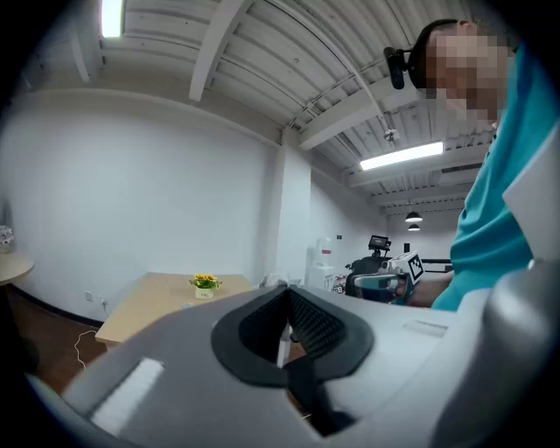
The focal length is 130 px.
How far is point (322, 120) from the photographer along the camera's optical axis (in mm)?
1392

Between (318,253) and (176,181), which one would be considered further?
(318,253)

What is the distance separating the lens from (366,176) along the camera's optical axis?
8.296 ft

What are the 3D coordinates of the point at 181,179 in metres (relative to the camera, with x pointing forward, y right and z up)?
(1.077, -0.971, 0.433)

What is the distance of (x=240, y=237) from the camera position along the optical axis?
1.44m

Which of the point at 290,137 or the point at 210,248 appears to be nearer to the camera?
the point at 210,248

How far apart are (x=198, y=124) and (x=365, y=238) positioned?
14.692 ft

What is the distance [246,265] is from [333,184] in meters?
2.32

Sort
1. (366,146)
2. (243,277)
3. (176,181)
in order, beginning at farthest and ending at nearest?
(366,146) → (243,277) → (176,181)

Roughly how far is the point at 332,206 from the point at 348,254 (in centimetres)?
129.1

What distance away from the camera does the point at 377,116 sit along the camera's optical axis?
4.039 feet

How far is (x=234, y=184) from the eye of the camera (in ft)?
4.60

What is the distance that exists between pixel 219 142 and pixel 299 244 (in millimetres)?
1569

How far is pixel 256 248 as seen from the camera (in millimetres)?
1557

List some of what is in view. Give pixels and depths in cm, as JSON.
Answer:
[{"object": "flowers", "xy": [206, 284], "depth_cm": 74.2}]

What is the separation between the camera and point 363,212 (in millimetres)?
3525

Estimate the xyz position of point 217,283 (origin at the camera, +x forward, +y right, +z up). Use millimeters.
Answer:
(800, -430, -400)

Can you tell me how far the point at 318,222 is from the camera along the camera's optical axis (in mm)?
2259
